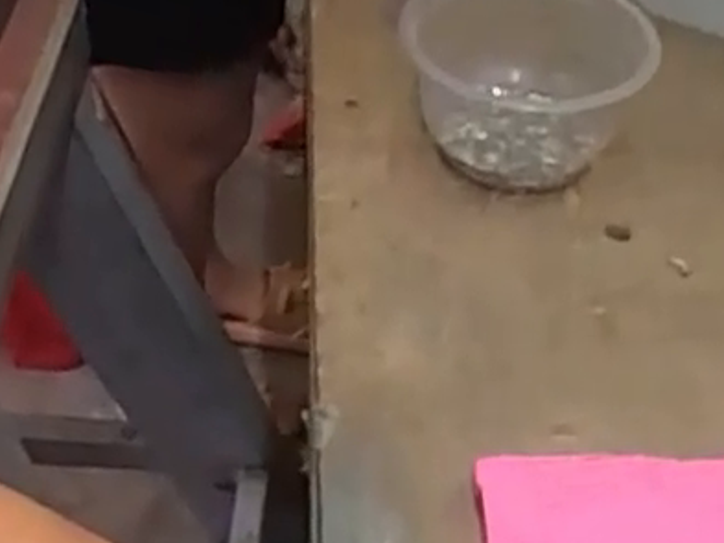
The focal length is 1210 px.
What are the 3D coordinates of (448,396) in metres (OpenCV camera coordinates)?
(0.035, 0.050, 0.479)

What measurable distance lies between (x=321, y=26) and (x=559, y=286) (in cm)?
20.9

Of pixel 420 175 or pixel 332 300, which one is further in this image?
pixel 420 175

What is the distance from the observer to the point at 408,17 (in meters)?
0.558

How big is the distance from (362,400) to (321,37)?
0.238 metres

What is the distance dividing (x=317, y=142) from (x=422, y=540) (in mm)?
213

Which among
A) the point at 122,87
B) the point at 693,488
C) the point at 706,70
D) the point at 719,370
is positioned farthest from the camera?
the point at 122,87

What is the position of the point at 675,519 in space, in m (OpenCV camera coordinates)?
(0.113, 0.090, 0.426)

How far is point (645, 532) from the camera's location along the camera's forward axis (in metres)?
0.421

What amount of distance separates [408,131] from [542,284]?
0.116 m

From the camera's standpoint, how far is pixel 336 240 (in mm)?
533

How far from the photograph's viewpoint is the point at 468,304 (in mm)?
515

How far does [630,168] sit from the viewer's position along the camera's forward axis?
0.573 meters

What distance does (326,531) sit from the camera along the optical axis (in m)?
0.436

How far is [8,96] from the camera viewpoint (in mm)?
646

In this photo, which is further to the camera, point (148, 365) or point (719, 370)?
point (148, 365)

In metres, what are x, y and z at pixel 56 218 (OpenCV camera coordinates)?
(-0.198, -0.034, 0.810)

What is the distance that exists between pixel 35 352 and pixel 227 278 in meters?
0.219

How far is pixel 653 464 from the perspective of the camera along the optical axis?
1.455ft

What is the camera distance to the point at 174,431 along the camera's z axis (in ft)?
3.483

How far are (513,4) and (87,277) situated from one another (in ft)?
1.398

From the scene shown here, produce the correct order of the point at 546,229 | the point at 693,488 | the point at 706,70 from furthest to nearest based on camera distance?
the point at 706,70 > the point at 546,229 > the point at 693,488

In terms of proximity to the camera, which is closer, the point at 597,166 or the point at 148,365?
the point at 597,166
